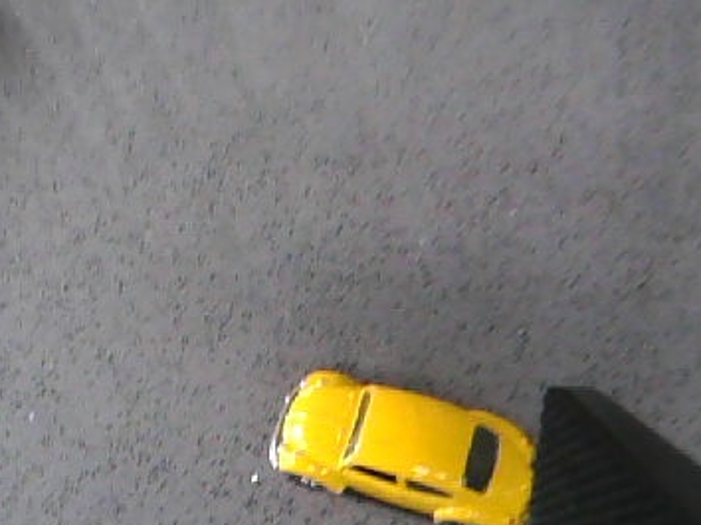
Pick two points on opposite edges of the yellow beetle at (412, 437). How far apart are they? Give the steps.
Actual span ≈ 4.6 cm
Opposite edges: (392, 505), (425, 394)
Span in the image = √((425 - 392)² + (505 - 394)²) = 116 px
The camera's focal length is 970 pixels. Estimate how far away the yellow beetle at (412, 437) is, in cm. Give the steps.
Depth = focal length × actual span / span in the image = 970 × 4.6 / 116 = 38.5 cm
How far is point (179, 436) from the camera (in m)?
0.45
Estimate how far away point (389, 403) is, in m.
0.41
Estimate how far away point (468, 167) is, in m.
0.50
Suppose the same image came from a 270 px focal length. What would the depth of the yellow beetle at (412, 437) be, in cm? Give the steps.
Depth = focal length × actual span / span in the image = 270 × 4.6 / 116 = 10.7 cm
